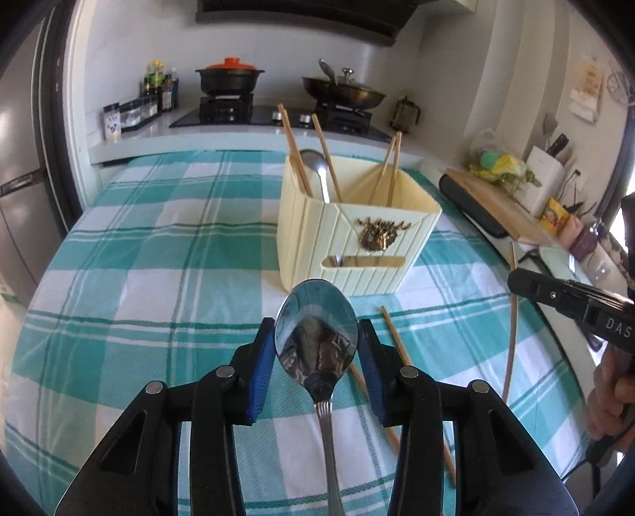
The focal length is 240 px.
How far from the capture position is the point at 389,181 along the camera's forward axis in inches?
12.09

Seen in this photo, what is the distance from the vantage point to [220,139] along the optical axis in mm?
534

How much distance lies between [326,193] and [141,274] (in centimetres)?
25.0

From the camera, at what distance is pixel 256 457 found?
146 mm

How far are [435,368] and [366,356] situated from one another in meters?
0.19

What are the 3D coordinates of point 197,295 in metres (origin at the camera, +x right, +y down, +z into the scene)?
(-0.132, 0.036, 0.249)

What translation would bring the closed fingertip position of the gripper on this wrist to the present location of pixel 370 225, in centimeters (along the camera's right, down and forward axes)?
(5.0, -6.9, 8.5)

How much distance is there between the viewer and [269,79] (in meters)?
0.88

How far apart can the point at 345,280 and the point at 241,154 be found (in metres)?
0.47

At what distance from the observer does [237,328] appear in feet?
0.76

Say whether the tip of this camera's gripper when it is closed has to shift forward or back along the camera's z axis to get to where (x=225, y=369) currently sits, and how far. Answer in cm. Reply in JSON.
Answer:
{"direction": "back", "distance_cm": 5.3}

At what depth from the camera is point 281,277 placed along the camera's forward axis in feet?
0.95

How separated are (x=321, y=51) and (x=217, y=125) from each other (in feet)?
2.27

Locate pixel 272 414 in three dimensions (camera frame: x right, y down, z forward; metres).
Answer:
(-0.036, 0.128, 0.178)

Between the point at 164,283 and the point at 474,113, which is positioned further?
the point at 474,113

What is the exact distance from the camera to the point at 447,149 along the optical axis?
2.680 feet

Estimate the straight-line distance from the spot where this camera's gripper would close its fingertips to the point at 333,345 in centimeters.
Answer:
2.7

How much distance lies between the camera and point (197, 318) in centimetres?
23.0

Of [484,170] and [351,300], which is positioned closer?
[351,300]

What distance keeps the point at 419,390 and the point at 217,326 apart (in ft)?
0.69

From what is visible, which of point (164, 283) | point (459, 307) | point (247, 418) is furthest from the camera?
point (459, 307)

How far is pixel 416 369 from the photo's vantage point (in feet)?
0.26

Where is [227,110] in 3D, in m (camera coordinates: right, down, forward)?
(-0.300, -0.519, 0.680)

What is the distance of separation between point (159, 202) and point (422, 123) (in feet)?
3.64

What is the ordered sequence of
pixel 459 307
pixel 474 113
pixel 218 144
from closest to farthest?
pixel 459 307 → pixel 218 144 → pixel 474 113

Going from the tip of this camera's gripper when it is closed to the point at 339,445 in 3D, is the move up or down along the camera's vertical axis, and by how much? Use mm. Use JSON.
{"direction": "down", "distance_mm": 119}
